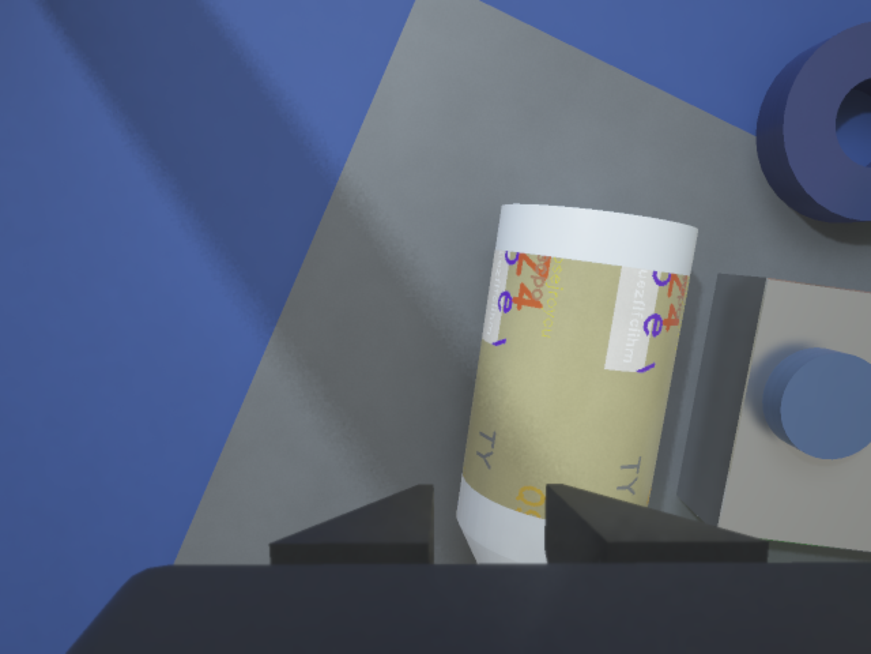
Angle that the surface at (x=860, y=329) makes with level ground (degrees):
0
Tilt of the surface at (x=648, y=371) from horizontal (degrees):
30
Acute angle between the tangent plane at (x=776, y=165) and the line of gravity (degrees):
0
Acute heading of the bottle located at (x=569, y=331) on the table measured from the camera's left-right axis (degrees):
82
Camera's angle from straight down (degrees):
7
